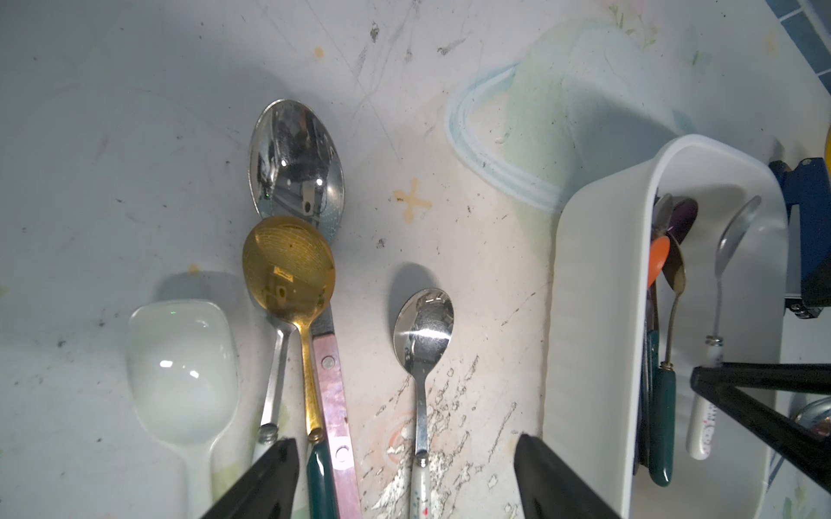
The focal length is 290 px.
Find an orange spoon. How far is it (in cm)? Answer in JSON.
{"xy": [659, 249], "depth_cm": 20.3}
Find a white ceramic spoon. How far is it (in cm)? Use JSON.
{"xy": [180, 348], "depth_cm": 11.8}
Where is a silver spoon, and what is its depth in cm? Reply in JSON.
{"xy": [422, 330], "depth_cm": 15.1}
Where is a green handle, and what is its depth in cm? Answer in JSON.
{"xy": [662, 427], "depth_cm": 22.5}
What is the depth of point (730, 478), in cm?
21.3
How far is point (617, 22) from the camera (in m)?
0.226
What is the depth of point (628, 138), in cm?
23.6
